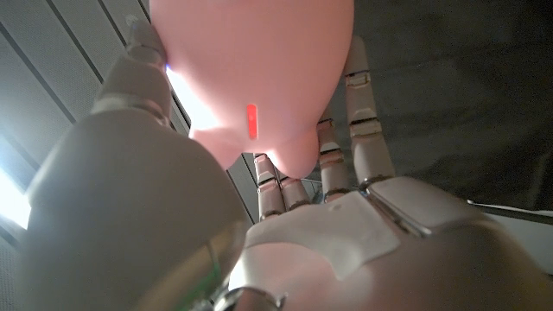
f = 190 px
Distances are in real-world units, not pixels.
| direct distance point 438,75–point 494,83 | 100 millimeters |
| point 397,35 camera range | 484 millimeters |
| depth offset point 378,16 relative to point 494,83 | 76 millimeters |
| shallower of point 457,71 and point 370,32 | point 457,71 |
